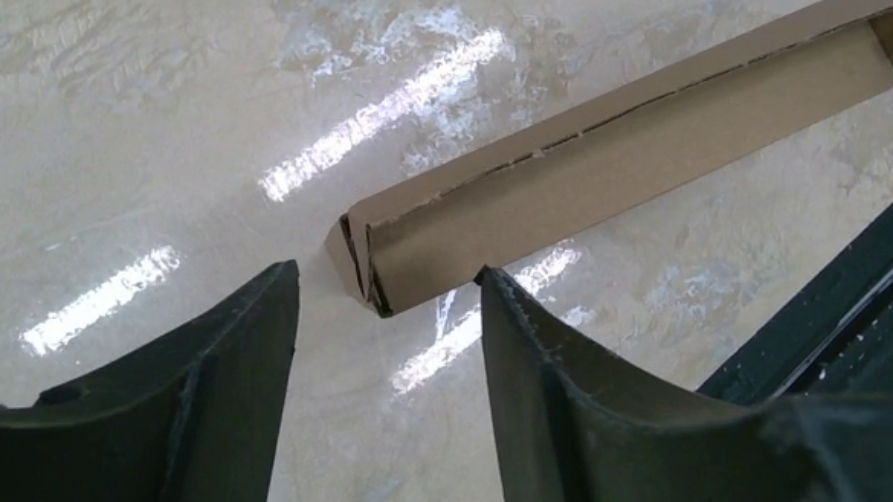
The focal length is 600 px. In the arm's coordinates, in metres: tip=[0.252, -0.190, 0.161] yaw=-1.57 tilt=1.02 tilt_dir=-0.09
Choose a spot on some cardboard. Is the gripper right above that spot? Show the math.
Cardboard: at (412, 241)
Where the gripper would land: (371, 276)
Gap right in the image ≈ 0.013 m
Gap up in the image ≈ 0.011 m
Image right, in the arm's axes = (cos(yaw), sin(yaw)) = (cos(-1.57), sin(-1.57)) = (0.001, -1.000)
Image up, in the arm's axes = (-sin(yaw), cos(yaw)) = (1.000, 0.001)
Move = gap right · image right + gap up · image up = 0.013 · (0.001, -1.000) + 0.011 · (1.000, 0.001) = (0.011, -0.013) m
New position = tip + move = (0.252, -0.190) + (0.011, -0.013) = (0.263, -0.203) m
Length of the move = √(0.011² + (-0.013)²) = 0.017 m
Lined up (within 0.02 m)? 0.017 < 0.02, so yes
